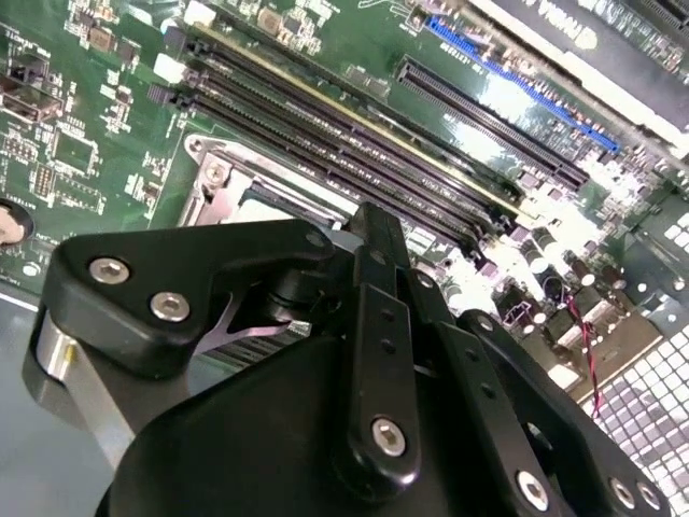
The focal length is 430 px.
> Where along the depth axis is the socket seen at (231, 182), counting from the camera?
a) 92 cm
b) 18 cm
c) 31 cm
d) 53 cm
b)
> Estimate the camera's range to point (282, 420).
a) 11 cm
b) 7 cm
b)
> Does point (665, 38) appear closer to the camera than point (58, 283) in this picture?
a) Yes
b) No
b)
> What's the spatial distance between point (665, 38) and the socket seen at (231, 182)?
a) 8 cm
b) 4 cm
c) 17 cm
c)
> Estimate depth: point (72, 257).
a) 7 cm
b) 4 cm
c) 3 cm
a)
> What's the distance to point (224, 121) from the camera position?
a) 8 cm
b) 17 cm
b)
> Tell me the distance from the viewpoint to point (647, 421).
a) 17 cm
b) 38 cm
a)
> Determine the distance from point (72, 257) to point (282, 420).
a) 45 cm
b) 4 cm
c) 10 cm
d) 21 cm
b)
